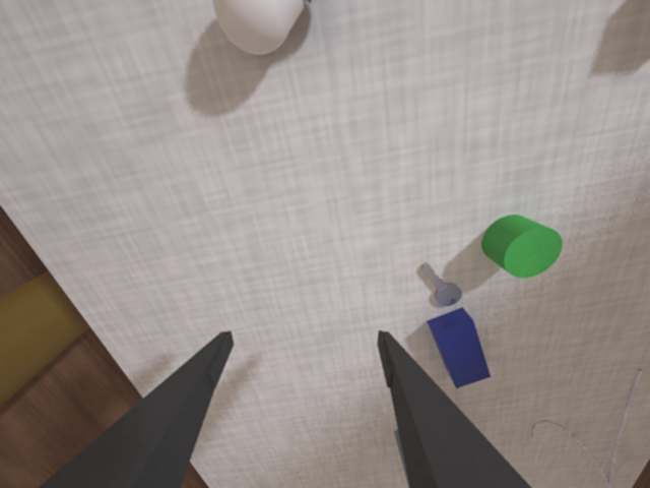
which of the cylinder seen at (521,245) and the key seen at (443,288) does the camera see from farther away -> The key.
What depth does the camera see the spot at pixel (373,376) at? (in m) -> Approx. 0.242 m.
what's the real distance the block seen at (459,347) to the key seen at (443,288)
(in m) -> Approx. 0.053 m.
